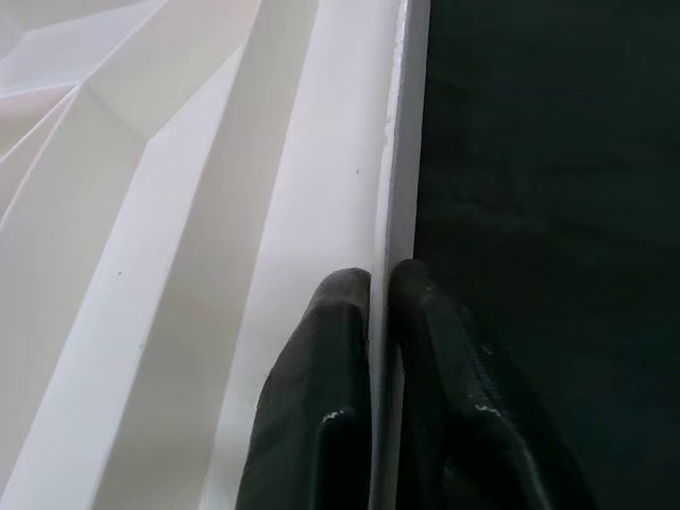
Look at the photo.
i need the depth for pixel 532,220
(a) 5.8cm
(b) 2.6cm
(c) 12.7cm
c
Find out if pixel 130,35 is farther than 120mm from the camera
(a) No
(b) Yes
b
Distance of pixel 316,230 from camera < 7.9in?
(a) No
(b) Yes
b
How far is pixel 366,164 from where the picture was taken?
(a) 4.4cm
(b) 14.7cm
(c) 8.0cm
b
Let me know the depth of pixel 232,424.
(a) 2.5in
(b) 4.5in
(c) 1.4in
b
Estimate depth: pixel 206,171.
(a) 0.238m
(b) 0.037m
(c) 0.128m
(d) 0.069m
c
